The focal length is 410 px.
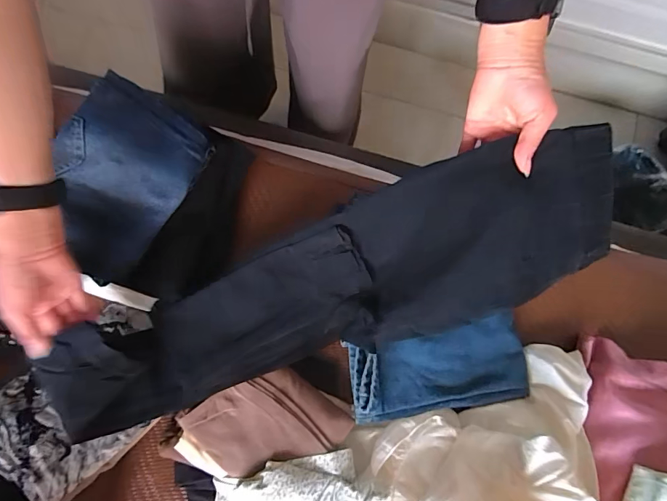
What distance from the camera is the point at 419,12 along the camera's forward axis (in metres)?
1.179

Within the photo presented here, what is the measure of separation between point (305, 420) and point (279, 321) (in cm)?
13.4

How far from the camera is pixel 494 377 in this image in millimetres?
554

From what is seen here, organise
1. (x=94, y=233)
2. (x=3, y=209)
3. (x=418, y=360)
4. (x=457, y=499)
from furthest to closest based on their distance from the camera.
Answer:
1. (x=418, y=360)
2. (x=94, y=233)
3. (x=457, y=499)
4. (x=3, y=209)

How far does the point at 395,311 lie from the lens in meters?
0.501

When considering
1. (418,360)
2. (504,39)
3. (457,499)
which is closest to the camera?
(504,39)

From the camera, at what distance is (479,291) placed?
1.459 feet

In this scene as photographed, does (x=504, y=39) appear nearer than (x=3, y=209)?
No

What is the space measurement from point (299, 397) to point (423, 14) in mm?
1090

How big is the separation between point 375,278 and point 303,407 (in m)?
0.196

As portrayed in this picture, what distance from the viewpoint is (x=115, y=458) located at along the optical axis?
524mm

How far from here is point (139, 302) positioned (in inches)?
22.30

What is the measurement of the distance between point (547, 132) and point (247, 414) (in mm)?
471

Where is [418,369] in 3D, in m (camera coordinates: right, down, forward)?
(0.121, 0.172, 0.566)

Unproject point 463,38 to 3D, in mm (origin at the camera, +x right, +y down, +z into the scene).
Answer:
(336, -542, 1139)

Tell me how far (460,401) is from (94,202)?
0.551 meters

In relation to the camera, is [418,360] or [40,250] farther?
[418,360]

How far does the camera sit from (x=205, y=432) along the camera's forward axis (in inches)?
19.63

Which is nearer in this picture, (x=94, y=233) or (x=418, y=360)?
(x=94, y=233)

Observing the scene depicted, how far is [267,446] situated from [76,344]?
0.261m

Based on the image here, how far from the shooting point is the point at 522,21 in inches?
15.34

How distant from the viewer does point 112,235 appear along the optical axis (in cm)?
51.0

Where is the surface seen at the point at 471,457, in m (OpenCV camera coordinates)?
(0.178, 0.268, 0.504)
